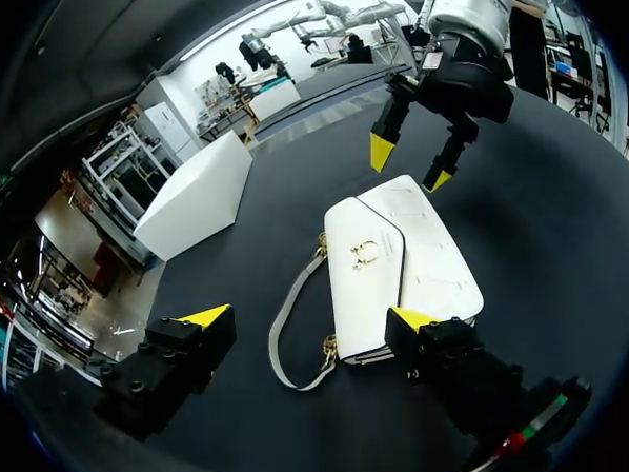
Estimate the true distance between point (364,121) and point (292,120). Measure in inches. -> 24.9 in
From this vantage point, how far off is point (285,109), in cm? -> 125.9 cm
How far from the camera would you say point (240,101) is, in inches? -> 163.2 in
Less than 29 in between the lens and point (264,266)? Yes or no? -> yes
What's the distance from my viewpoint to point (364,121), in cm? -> 59.8 cm
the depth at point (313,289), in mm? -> 300 mm
